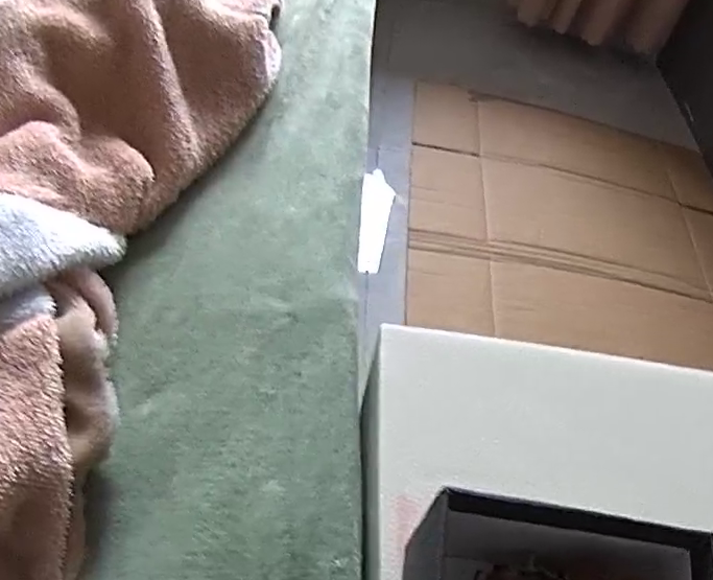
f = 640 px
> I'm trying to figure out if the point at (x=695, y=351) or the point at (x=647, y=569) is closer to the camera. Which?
point at (x=647, y=569)
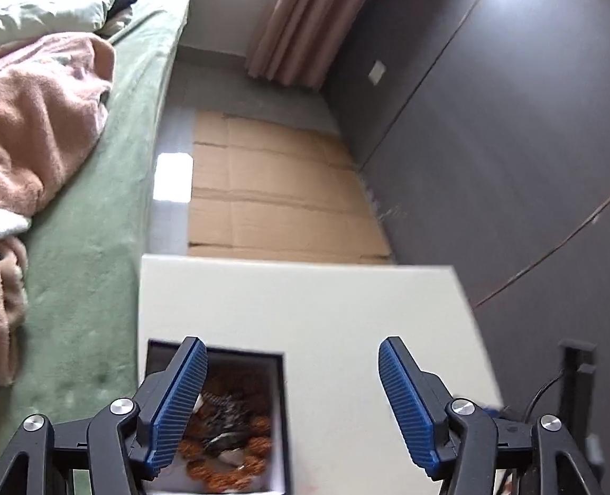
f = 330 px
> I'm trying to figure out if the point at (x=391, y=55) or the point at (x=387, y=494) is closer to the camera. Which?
point at (x=387, y=494)
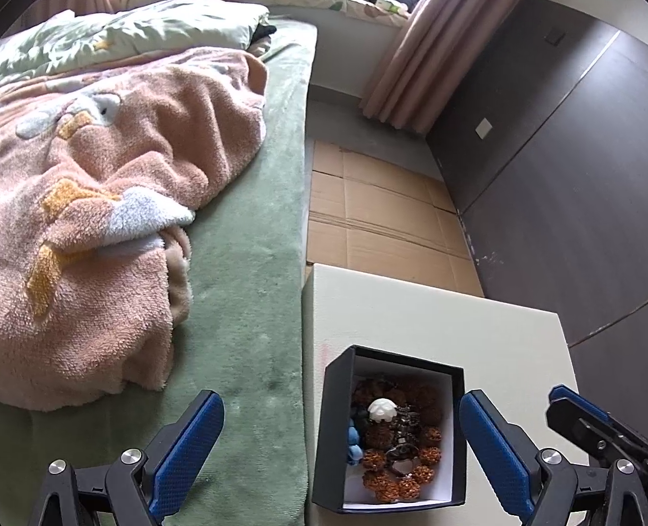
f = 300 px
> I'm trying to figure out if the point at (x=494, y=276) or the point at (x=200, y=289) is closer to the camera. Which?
point at (x=200, y=289)
